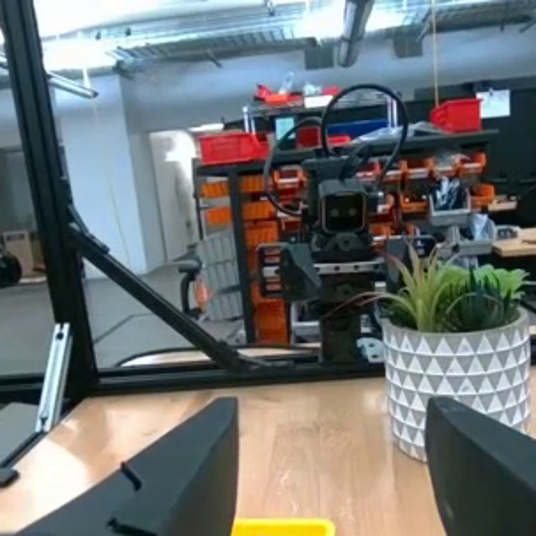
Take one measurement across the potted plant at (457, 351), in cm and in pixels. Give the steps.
True span ≈ 12.1 cm
Edges: (386, 358), (529, 346)
Apparent span = sqrt((529 - 386)^2 + (358 - 346)^2) = 144 px
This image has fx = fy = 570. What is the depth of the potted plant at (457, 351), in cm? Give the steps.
Distance = focal length * true span / apparent span = 570 * 12.1 / 144 = 47.9 cm
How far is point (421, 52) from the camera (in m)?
4.566
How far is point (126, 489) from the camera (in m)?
0.068
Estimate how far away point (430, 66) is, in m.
4.584
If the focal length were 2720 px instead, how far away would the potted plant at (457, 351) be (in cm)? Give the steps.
Distance = focal length * true span / apparent span = 2720 * 12.1 / 144 = 228.6 cm
